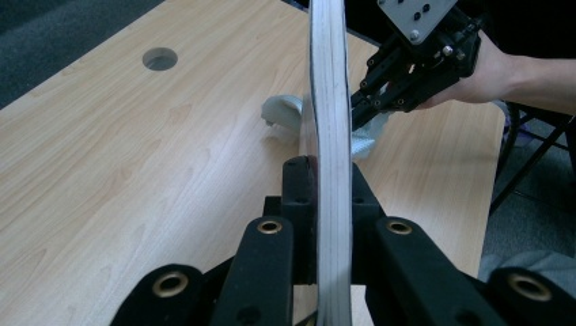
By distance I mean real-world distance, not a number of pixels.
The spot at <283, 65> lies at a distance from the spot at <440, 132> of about 26.6 centimeters.
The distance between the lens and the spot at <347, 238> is 7.0 centimeters.
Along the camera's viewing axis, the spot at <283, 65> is 46.9 centimeters out.
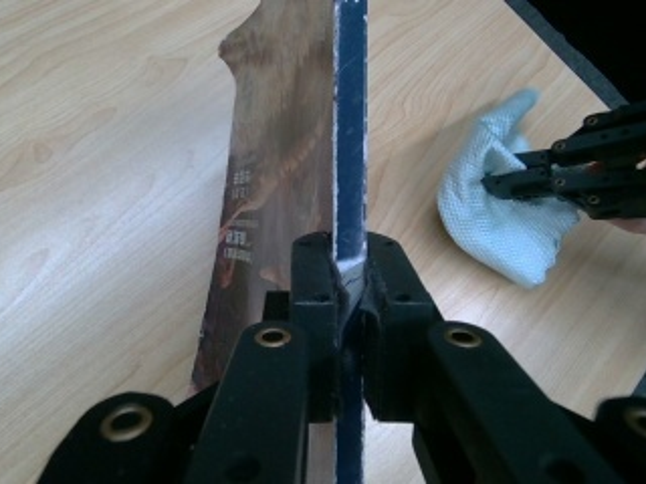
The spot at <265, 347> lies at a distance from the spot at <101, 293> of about 24.1 centimeters.
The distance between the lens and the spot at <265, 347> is 6.9 centimeters.
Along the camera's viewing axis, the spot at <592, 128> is 27.7 centimeters out.
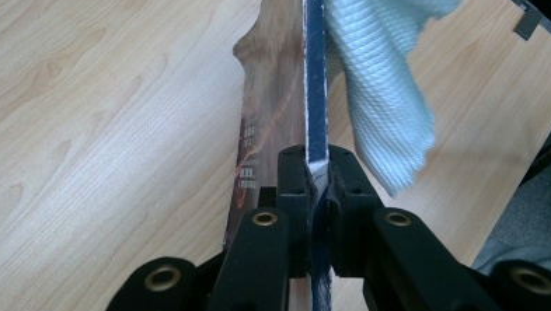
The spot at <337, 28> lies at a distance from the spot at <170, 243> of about 23.0 centimeters.
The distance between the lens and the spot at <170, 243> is 26.3 centimeters.
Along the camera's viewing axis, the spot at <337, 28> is 10.0 centimeters out.
